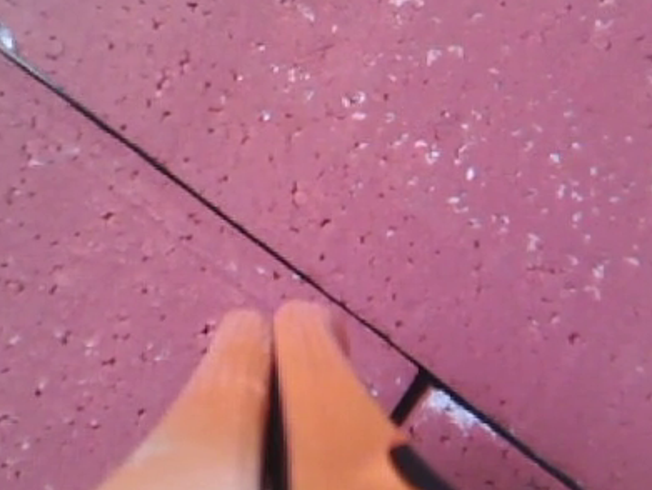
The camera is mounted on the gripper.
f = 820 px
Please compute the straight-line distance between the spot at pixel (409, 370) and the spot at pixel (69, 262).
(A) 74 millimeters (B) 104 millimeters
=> A
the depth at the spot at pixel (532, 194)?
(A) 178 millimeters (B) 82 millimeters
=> A
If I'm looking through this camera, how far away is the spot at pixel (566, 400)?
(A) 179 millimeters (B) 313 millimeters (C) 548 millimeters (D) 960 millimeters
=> A
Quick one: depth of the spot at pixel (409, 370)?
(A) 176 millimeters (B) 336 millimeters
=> A
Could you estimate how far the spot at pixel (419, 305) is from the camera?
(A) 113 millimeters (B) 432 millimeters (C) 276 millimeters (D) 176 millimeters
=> D
